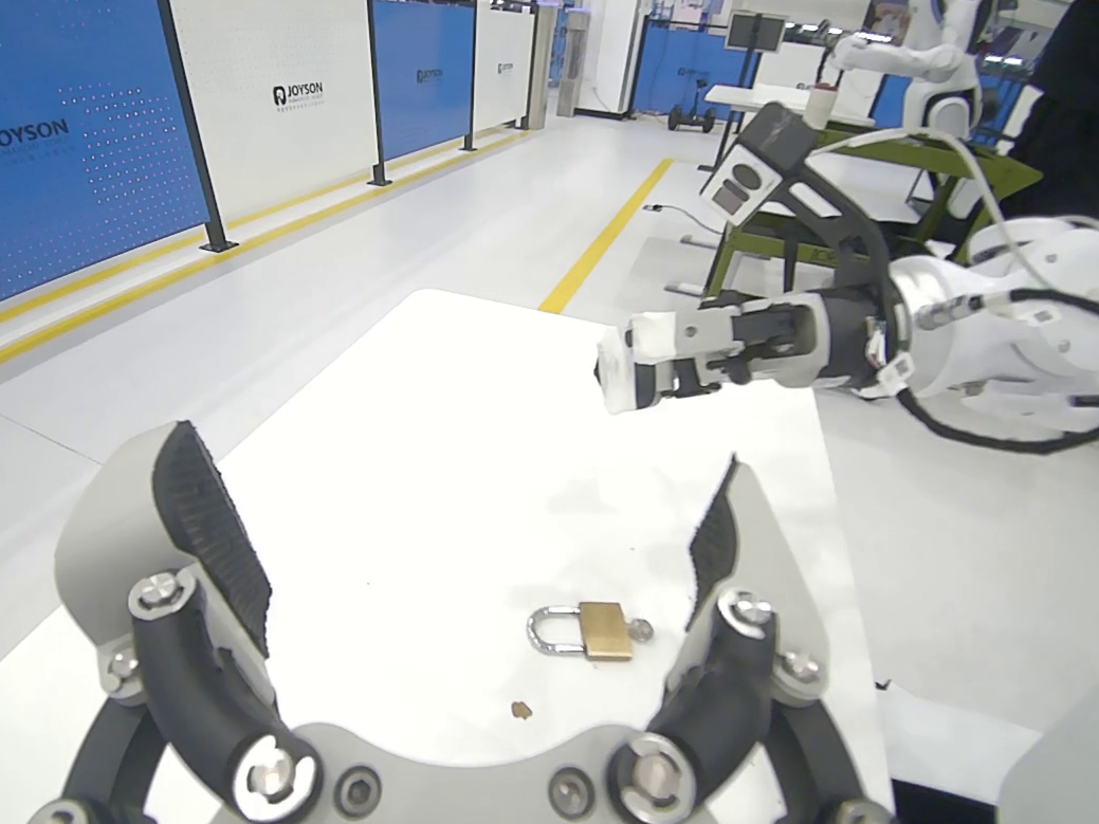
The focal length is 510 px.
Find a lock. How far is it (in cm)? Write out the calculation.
Position in the image: (606, 636)
Endpoints: (527, 631), (653, 631)
Size in pixels = 653 - 527 = 126 px
Actual size ~ 9.8 cm
Depth = focal length * actual size / size in pixels = 510 * 9.8 / 126 = 39.7 cm
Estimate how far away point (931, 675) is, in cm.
103.9
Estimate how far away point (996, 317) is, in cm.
23.4
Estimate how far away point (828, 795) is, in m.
0.07
